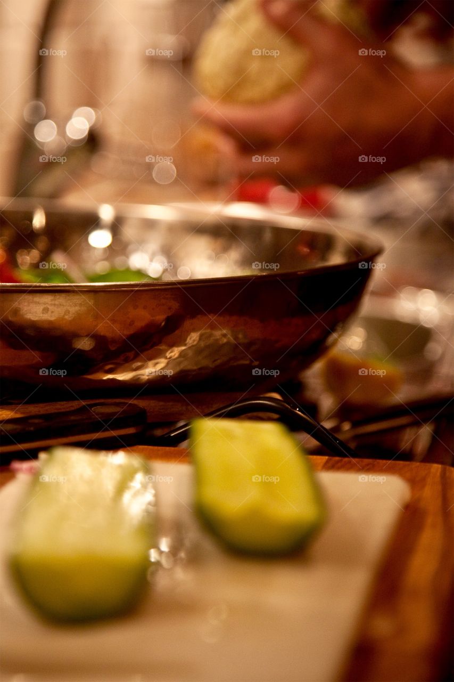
If you stretched a string from the cucumber half @ x=84, y=535 straight to the surface at x=61, y=299, how long would it be? Tell me briefly. Answer: Around 11.3 cm, point to point.
Does the camera see the surface at x=80, y=424 from a shorter distance than the cucumber half @ x=84, y=535? Yes or no? Answer: no
Does the surface at x=61, y=299 appear closer to the camera than the surface at x=283, y=560 in this picture? Yes or no? Answer: no
How far away from the viewer does the surface at x=161, y=388 sit? Tell me briefly. Answer: Around 45.7 cm.
What is the true 3D distance from the surface at x=283, y=560 to the surface at x=161, y=388? Tell me briefly. Answer: 12.5 cm
